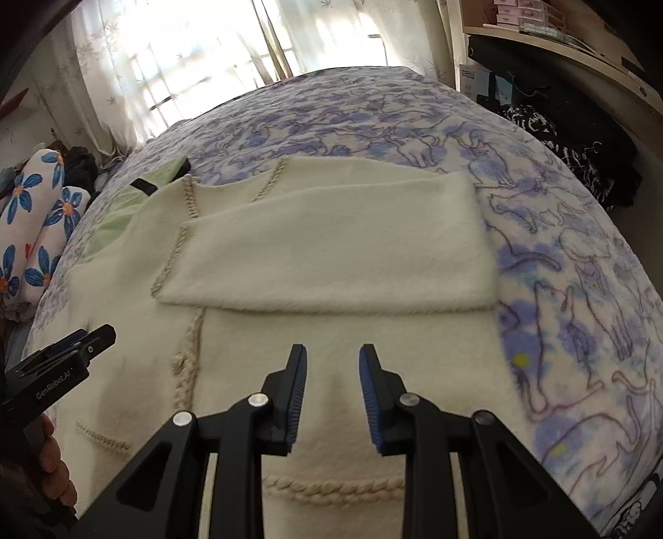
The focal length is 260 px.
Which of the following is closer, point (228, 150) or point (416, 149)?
point (416, 149)

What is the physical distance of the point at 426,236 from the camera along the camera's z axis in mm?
223

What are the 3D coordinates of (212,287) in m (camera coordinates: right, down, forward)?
(-0.123, 0.002, 0.240)

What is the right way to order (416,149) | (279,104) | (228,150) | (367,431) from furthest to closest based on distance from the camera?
1. (279,104)
2. (228,150)
3. (416,149)
4. (367,431)

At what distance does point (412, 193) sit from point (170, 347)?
31.1cm

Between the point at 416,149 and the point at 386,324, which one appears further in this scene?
the point at 416,149

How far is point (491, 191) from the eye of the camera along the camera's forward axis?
26.2 cm

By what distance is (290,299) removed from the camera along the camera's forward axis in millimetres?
219

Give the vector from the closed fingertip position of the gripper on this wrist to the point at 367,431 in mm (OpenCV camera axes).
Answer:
(21, 56, 12)

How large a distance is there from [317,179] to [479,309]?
26.4 centimetres

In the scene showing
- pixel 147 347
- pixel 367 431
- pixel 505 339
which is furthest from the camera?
pixel 147 347

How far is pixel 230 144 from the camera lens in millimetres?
518

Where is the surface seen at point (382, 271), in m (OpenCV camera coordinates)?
(0.043, -0.012, 0.216)

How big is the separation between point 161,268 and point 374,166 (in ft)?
1.087

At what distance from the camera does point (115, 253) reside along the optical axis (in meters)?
0.322

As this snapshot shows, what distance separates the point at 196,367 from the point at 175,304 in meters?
0.094

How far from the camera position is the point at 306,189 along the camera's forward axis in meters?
0.304

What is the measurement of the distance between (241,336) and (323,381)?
0.279ft

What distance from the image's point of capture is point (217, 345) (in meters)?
0.206

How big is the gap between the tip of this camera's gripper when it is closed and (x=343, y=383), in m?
0.050

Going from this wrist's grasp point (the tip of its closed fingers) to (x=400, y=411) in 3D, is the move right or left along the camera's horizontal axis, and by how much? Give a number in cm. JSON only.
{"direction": "right", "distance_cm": 2.1}

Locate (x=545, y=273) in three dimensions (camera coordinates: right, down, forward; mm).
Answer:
(205, -12, 181)

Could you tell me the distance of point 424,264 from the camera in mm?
207

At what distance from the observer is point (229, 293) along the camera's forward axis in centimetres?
23.0

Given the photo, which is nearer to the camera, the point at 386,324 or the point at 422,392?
the point at 422,392

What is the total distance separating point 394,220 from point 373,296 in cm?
9.2

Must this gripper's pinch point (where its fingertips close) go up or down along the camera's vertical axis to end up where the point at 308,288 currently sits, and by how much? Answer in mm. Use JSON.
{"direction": "up", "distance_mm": 34}
